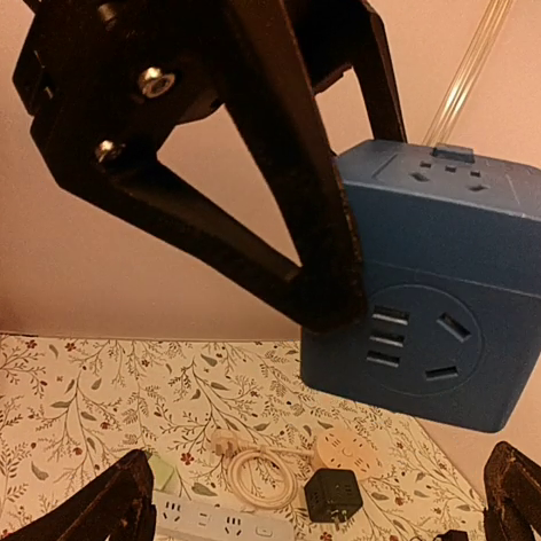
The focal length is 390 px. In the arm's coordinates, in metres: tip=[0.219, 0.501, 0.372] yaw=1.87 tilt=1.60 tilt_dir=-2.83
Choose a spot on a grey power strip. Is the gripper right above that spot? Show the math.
Grey power strip: pixel (186, 520)
Spot straight below the gripper: (318, 474)
Error right in the picture: about -0.016 m
Error up in the picture: about 0.152 m (as if seen from straight overhead; perspective puts the point's pixel below the landing spot)
Picture right, in the arm's axes = (cos(yaw), sin(yaw)) = (cos(1.87), sin(1.87)) = (-0.295, 0.956)
Picture up, in the arm's axes = (-sin(yaw), cos(yaw)) = (-0.956, -0.295)
Move = error right * picture right + error up * picture up = -0.016 * (-0.295, 0.956) + 0.152 * (-0.956, -0.295) = (-0.141, -0.060) m
New position = tip + move = (0.219, 0.501) + (-0.141, -0.060) = (0.078, 0.441) m
Length of the move = sqrt((-0.141)^2 + (-0.060)^2) = 0.153 m
Lined up (within 0.02 m)? 0.153 >= 0.02, so no
